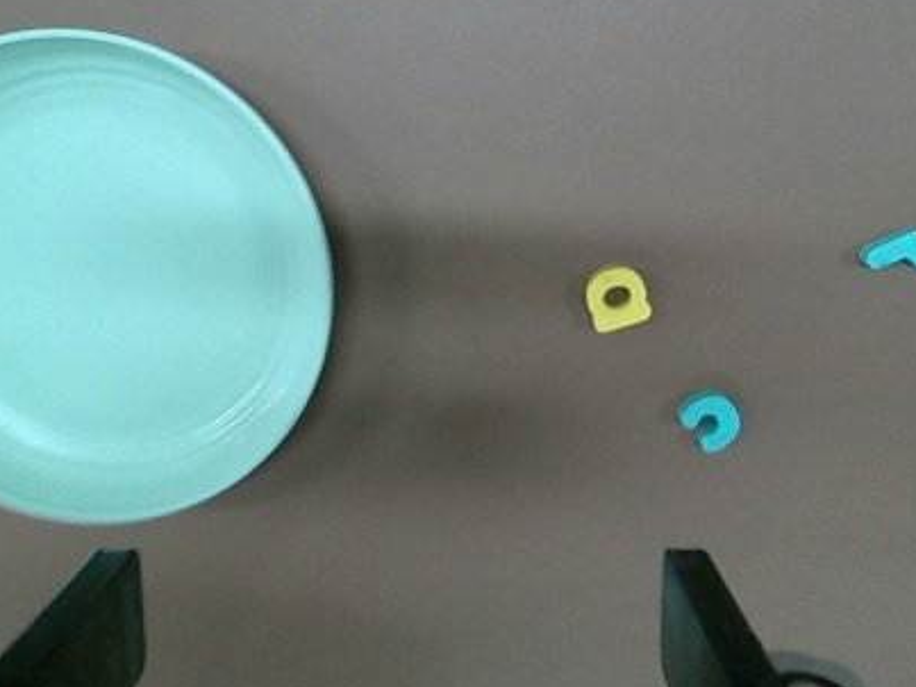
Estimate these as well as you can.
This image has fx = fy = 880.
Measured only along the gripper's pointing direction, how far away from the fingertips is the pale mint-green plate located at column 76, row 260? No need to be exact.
0.20 metres
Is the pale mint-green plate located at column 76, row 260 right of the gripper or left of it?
Left
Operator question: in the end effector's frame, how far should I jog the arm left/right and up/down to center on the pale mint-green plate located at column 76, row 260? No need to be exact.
Left by 0.15 metres, up by 0.03 metres
